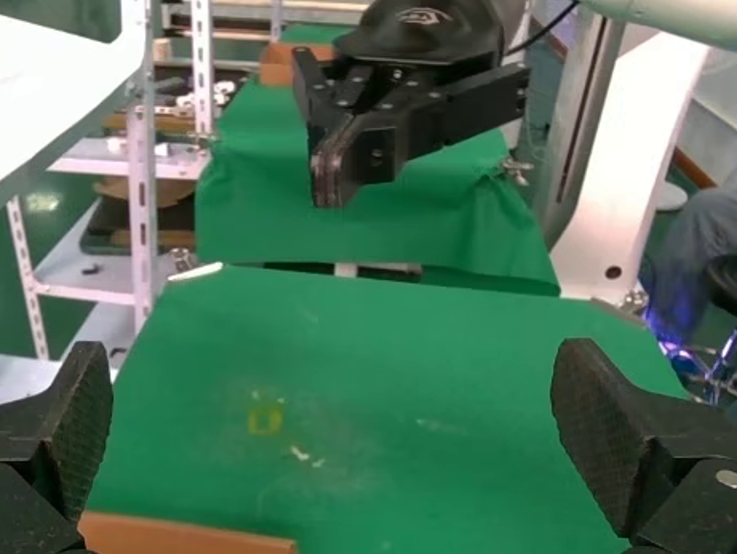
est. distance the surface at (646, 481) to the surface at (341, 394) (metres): 0.58
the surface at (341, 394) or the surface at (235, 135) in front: surface at (341, 394)
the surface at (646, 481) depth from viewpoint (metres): 0.13
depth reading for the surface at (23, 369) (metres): 0.86
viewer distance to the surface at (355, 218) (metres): 1.41
